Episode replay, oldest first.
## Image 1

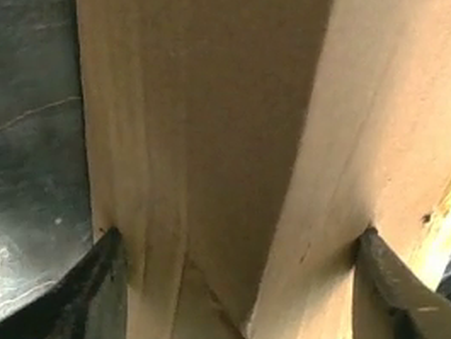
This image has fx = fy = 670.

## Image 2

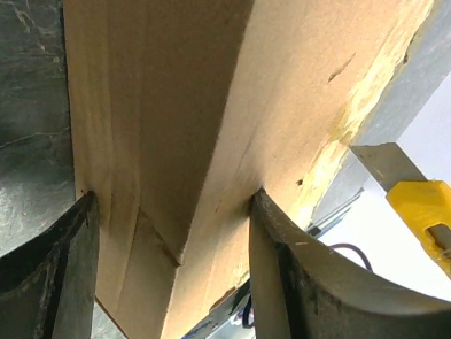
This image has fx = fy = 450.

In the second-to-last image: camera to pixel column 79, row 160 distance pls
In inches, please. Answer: Roughly 5.3 inches from the viewpoint.
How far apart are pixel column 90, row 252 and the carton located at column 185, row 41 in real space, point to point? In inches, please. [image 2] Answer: Close to 2.6 inches.
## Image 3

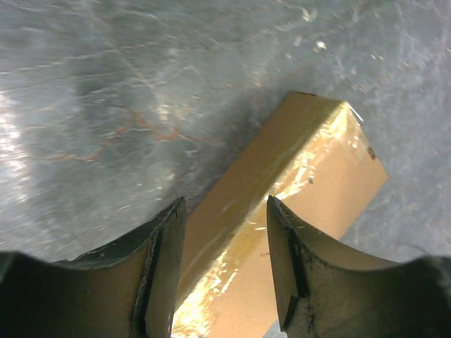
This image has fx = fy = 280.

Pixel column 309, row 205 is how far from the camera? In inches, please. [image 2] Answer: I'd say 7.4 inches.
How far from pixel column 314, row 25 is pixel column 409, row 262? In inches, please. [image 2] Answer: Roughly 32.3 inches.
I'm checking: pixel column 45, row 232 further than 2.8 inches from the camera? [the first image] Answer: yes
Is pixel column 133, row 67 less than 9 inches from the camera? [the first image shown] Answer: yes
